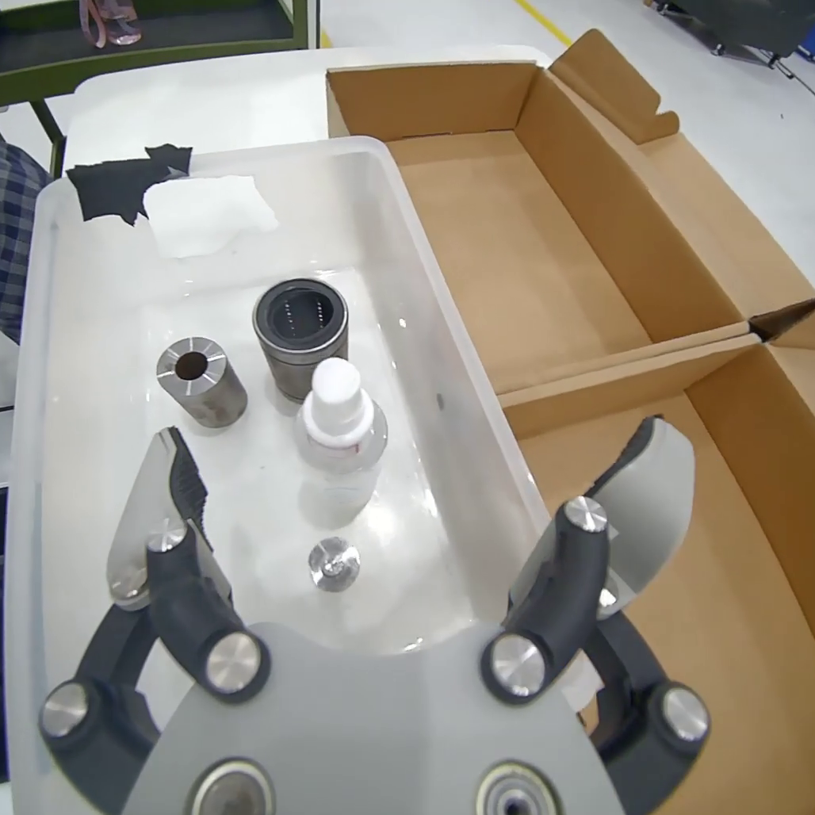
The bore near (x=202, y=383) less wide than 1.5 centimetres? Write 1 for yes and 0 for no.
0

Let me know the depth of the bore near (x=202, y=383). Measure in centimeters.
20.9 centimetres

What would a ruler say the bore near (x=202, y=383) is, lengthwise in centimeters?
5.9 centimetres

